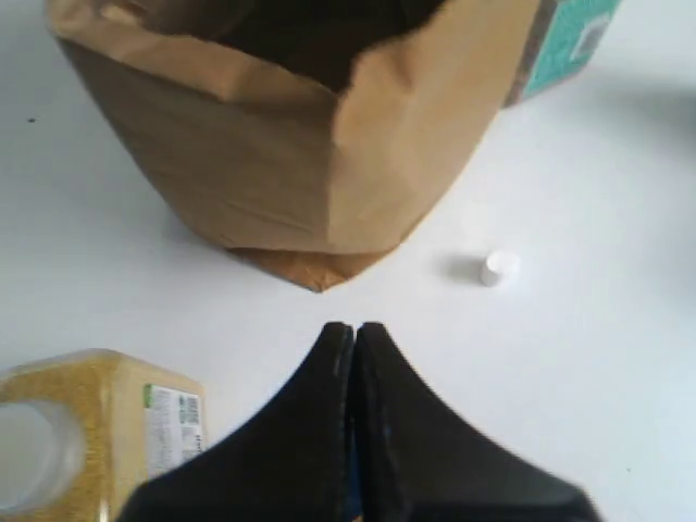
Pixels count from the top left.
Give the depth of the bag @ 271,162 relative to the camera. (in m) 0.193
Which object has the greater depth, the jar @ 86,423 or the teal box @ 564,38? teal box
I'd like the distance from the camera to the spot at 639,349. (in m) 0.350
Quick one: depth of the spot at 598,226 (m)? 0.388
depth of the spot at 574,410
(in m) 0.337
Depth reading at the spot at 607,67 (m)? 0.445
